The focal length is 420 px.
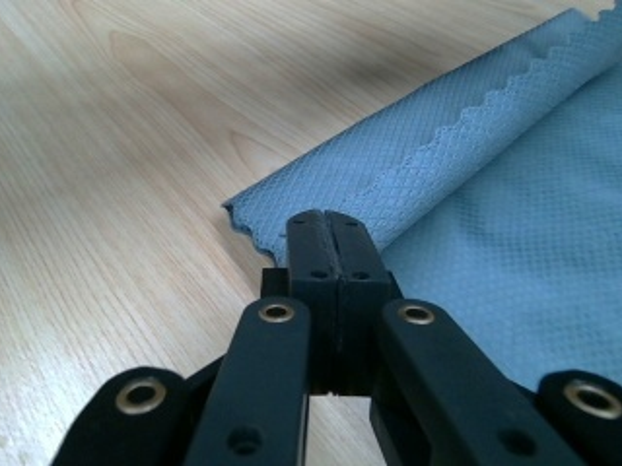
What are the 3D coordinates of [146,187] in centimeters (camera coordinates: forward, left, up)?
(17.1, 6.8, 1.9)

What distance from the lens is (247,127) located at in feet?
0.646

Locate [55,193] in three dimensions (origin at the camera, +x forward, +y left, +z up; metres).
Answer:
(0.167, 0.105, 0.016)

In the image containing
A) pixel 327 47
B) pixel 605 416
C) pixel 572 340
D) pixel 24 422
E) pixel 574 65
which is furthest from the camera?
pixel 327 47

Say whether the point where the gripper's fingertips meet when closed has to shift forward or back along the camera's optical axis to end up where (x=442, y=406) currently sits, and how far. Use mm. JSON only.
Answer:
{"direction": "back", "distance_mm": 60}

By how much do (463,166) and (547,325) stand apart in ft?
0.199

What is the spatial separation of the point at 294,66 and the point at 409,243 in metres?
0.128

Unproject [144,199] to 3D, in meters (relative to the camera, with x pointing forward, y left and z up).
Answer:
(0.167, 0.067, 0.014)

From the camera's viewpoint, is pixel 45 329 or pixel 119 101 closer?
pixel 45 329

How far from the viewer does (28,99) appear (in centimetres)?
20.6

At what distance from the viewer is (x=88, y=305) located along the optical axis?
13.7 centimetres

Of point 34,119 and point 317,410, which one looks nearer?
point 317,410

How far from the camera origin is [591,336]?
0.136m

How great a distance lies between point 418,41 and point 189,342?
214 mm

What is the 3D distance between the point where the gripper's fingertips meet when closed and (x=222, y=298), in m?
0.045

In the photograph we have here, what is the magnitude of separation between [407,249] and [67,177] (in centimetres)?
14.2

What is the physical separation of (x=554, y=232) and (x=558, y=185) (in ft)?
0.089

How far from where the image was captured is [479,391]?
55 millimetres

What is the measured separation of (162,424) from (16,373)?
3.99 inches

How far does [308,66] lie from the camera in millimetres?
230

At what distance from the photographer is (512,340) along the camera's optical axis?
13.5 cm

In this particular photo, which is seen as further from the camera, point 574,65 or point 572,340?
point 574,65

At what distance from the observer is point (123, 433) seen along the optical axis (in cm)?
4.9

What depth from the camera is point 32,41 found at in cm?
24.1

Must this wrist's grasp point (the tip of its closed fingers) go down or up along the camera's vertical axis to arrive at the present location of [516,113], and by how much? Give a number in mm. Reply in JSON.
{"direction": "up", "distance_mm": 56}

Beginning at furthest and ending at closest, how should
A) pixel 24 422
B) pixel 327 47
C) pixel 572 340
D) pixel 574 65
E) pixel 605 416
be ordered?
pixel 327 47, pixel 574 65, pixel 572 340, pixel 24 422, pixel 605 416

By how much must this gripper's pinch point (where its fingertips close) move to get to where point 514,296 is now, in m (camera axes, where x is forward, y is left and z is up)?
(0.032, -0.065, -0.015)
